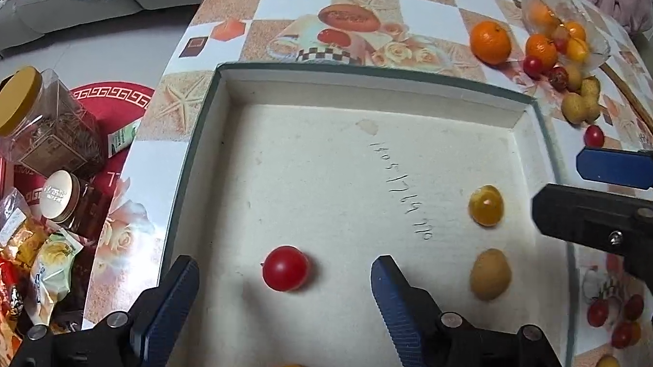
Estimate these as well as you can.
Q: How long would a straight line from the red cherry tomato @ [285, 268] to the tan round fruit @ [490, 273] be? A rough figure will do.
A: ~4 inches
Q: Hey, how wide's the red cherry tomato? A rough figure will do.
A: ~1 inch
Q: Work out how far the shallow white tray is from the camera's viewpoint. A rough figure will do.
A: ~6 inches
